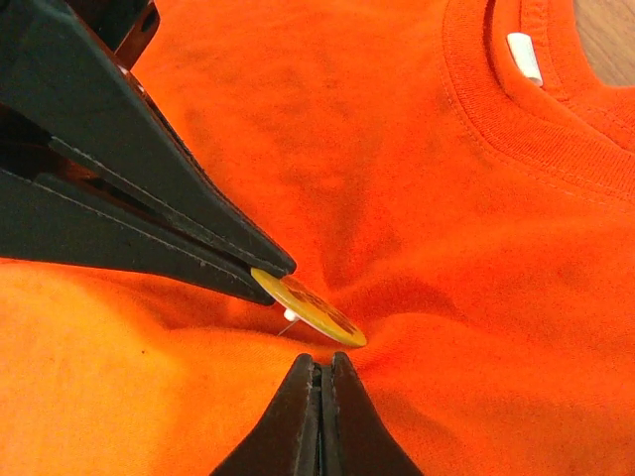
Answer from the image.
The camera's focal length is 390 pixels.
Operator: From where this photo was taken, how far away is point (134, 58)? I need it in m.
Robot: 0.122 metres
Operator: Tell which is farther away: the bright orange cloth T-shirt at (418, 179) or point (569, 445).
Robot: The bright orange cloth T-shirt at (418, 179)
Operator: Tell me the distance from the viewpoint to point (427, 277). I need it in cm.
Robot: 14.0 centimetres
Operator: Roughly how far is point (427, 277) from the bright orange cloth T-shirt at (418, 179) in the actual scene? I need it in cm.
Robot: 4.1 centimetres
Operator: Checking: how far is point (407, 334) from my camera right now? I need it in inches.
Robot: 5.2 inches
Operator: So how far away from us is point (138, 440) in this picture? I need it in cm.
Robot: 13.1 centimetres
